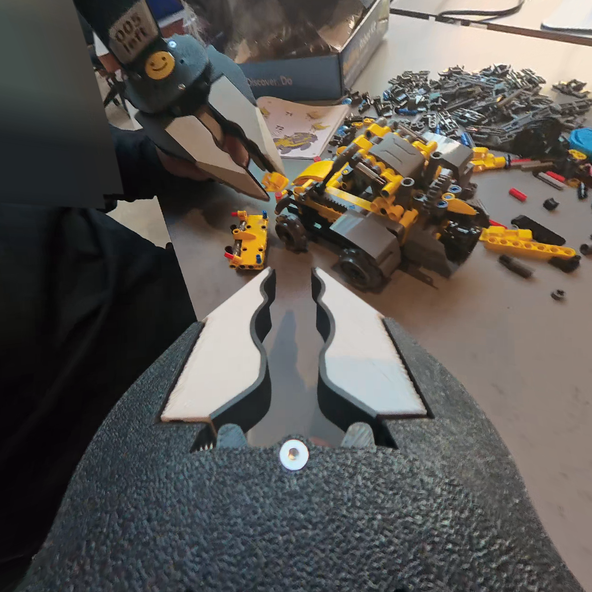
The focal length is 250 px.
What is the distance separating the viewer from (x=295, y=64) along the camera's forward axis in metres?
0.376

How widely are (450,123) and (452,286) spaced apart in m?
0.223

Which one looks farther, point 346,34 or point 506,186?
point 346,34

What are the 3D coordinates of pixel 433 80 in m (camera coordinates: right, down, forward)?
(0.187, -0.293, 0.338)

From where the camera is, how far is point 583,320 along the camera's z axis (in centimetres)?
17.0

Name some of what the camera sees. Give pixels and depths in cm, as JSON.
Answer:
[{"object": "booklet", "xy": [298, 128], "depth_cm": 37.6}, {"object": "dark blue box", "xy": [306, 70], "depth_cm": 37.6}, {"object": "yellow block", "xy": [249, 242], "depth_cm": 25.4}, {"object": "yellow vehicle", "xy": [378, 204], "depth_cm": 18.0}]

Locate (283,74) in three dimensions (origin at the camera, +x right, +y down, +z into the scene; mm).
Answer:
(-20, -353, 396)

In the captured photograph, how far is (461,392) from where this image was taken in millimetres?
69

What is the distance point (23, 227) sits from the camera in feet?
0.680

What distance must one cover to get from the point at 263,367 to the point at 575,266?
0.243 metres

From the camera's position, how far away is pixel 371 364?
0.255 ft

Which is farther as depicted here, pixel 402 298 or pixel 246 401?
pixel 402 298

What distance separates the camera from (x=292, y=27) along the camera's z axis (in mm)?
393

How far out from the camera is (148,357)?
27.0 centimetres

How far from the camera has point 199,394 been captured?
2.67 inches

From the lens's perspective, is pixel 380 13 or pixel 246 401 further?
pixel 380 13

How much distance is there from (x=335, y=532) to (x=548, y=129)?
347mm

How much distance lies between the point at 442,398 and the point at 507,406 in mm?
135
